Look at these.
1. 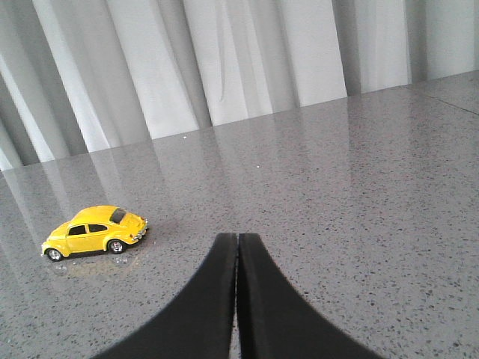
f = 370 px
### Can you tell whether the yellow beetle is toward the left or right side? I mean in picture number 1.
left

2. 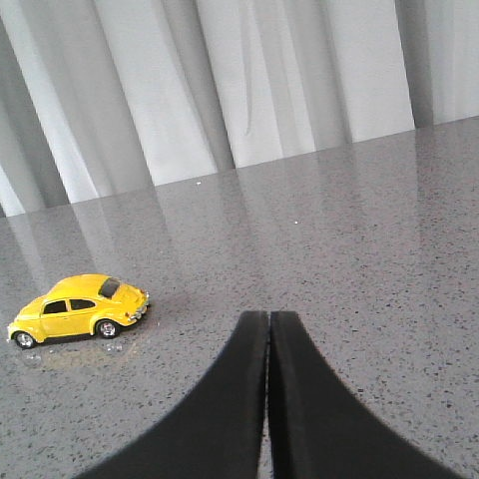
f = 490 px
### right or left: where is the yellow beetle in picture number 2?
left

